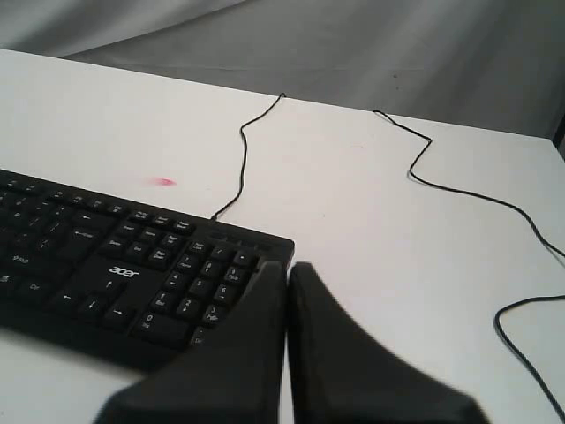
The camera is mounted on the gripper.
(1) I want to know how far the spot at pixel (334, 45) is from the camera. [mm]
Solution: 1187
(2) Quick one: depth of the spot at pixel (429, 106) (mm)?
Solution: 1260
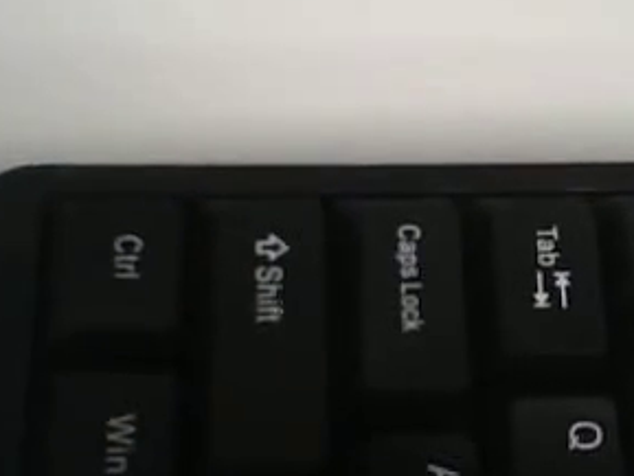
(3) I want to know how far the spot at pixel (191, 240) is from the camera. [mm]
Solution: 148
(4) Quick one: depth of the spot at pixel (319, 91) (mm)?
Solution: 178
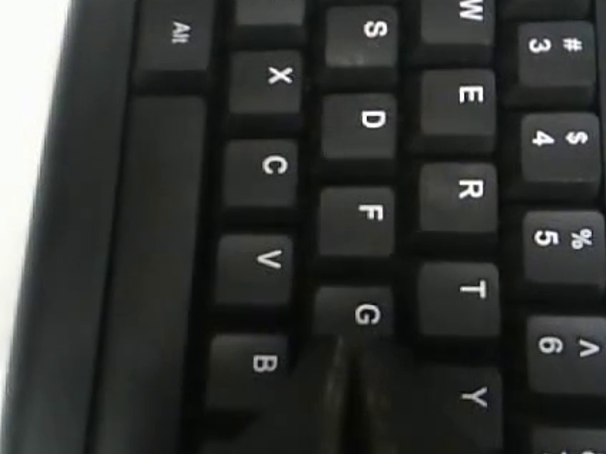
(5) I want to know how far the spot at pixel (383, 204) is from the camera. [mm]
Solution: 133
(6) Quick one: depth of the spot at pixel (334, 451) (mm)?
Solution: 80
